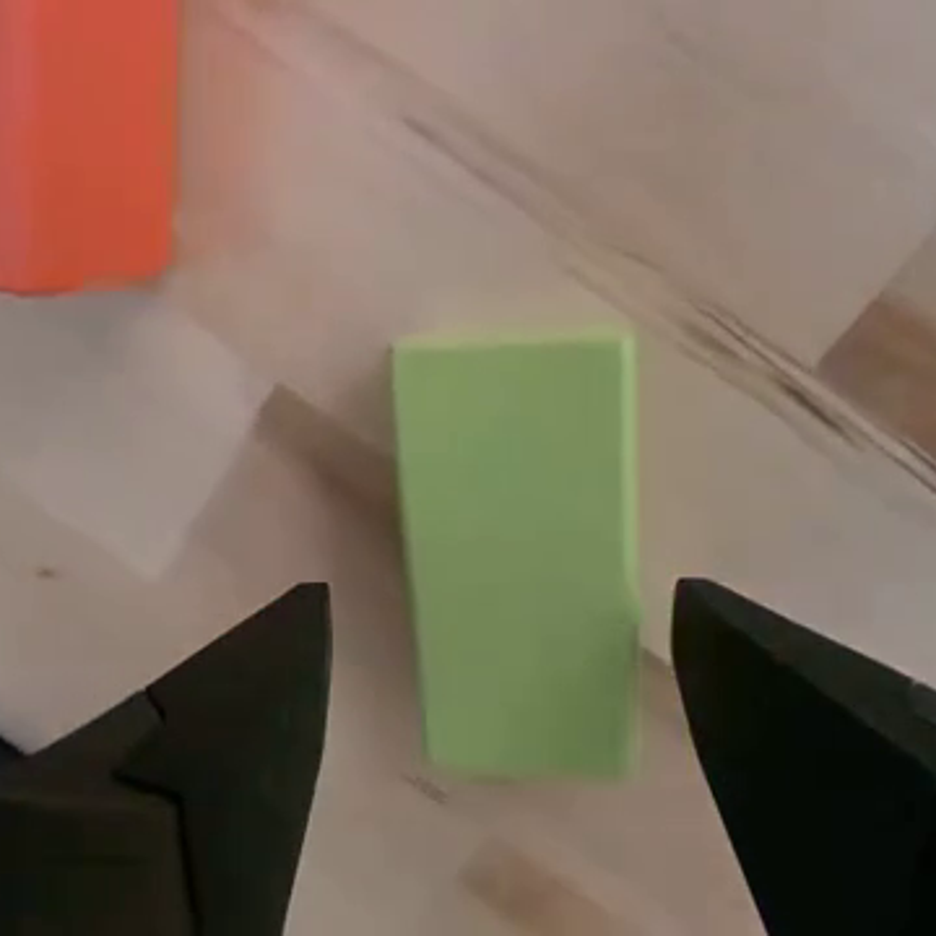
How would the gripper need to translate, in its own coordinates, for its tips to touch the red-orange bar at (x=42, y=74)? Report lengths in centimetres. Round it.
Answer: left 5, up 6, forward 0
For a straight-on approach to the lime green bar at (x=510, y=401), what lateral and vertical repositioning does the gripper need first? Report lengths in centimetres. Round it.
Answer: left 0, up 3
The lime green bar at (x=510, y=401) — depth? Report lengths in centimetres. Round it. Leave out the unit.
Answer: 10
